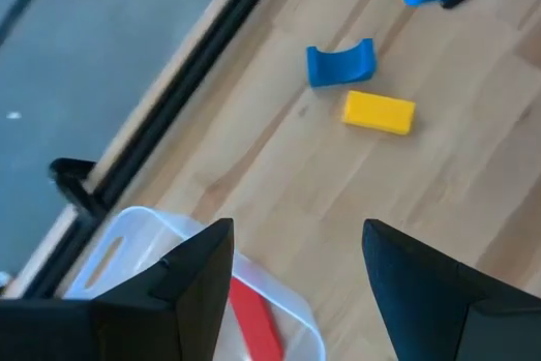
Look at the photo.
width across the yellow block at x=376, y=112 (millimetres): 30
